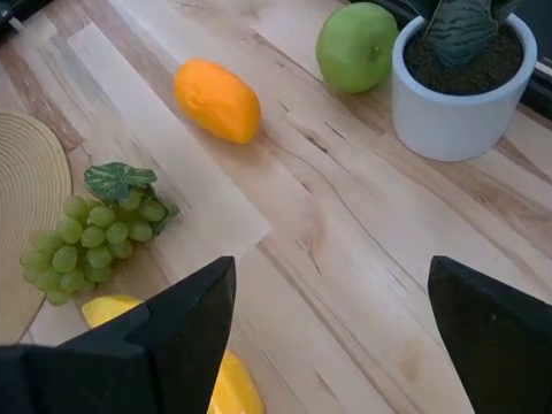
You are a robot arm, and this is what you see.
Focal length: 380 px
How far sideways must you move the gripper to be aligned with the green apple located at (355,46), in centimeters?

right: 3.5

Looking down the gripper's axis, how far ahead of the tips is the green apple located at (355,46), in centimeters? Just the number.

23.6

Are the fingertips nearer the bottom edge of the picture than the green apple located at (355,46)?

yes

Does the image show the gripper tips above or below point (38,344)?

above

